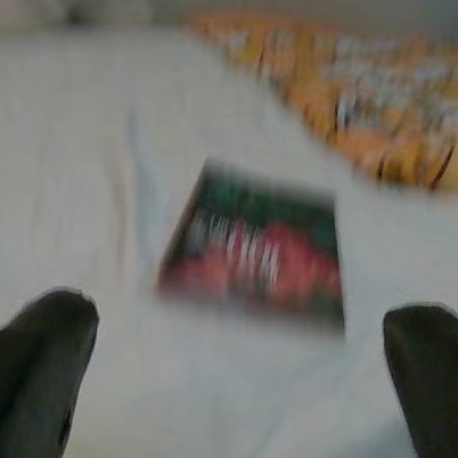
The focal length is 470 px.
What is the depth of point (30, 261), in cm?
35.1
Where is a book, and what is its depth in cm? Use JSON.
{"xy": [255, 245], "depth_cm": 38.5}
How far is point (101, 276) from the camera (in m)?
0.347
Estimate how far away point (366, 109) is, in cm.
71.2
